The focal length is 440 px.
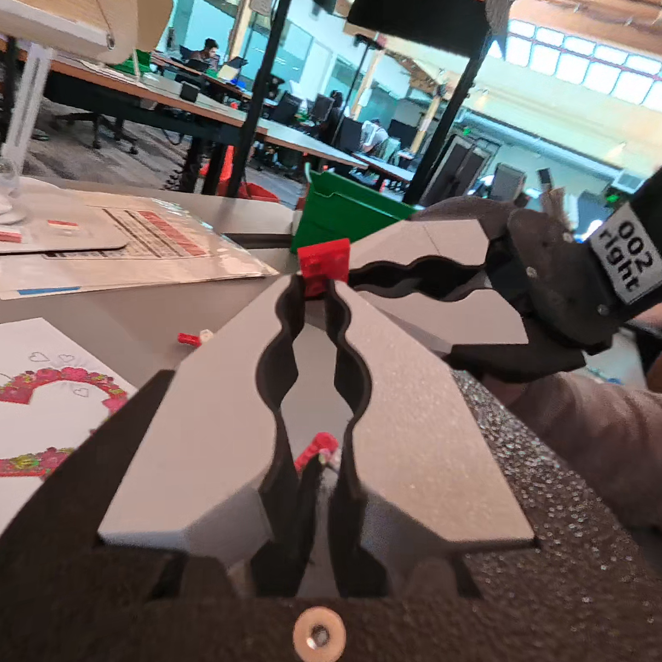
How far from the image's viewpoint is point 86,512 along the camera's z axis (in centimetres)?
6.5

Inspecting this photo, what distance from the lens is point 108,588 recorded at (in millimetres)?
57

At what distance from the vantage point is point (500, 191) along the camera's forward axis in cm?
277.6

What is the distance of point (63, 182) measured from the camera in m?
0.515

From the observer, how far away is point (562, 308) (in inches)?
7.92

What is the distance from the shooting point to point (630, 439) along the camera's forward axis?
0.331m

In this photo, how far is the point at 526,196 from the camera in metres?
2.468

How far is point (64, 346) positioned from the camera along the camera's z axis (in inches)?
10.96

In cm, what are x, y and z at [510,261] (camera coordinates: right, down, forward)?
(8.3, -3.3, 20.8)

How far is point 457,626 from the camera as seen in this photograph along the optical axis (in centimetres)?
5.1

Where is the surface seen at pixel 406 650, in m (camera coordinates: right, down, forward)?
(0.008, 0.035, 0.049)

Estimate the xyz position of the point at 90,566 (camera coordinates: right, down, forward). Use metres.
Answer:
(-0.033, 0.032, 0.059)
